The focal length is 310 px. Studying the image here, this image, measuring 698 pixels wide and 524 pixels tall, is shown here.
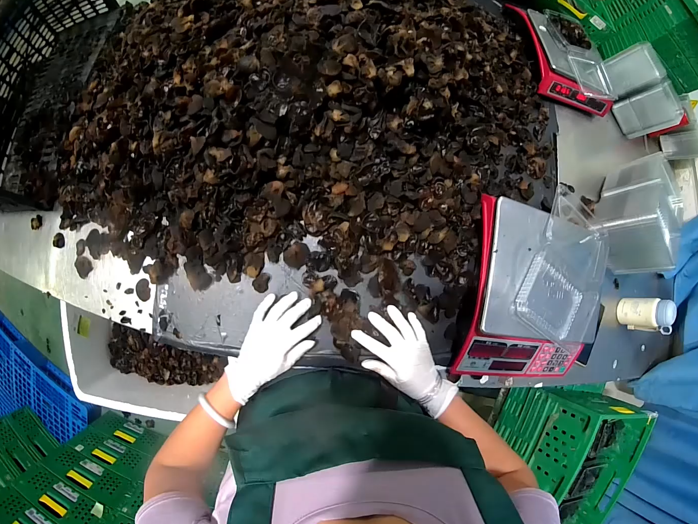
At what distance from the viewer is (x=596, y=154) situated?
0.681 m

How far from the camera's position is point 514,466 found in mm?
332

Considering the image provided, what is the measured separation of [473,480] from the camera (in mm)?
204

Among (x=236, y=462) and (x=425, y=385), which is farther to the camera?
(x=425, y=385)

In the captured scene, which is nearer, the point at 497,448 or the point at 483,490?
the point at 483,490

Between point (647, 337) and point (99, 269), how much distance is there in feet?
4.867

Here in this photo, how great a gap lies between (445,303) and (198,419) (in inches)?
17.47

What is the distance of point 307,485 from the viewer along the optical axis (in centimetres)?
19.4

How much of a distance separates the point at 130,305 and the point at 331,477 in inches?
18.79

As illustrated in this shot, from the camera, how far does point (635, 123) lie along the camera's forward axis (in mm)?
619

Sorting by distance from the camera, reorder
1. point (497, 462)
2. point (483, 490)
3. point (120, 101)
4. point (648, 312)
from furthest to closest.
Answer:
point (648, 312), point (120, 101), point (497, 462), point (483, 490)

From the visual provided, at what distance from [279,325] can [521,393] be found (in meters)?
0.722

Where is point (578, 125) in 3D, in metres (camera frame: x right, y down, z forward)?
(0.666, -0.406, 0.664)

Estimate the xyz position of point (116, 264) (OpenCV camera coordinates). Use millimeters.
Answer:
(-433, 4, 460)

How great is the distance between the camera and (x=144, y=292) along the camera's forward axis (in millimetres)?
467

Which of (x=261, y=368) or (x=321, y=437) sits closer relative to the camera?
(x=321, y=437)

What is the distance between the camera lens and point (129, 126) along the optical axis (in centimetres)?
38.0

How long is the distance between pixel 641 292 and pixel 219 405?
3.758 feet

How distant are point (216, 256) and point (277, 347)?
175 millimetres

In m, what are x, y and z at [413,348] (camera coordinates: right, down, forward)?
(0.098, 0.133, 0.457)

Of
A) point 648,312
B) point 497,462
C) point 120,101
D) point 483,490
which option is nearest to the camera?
point 483,490

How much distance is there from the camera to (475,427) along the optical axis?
0.393 m

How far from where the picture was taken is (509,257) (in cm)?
44.7
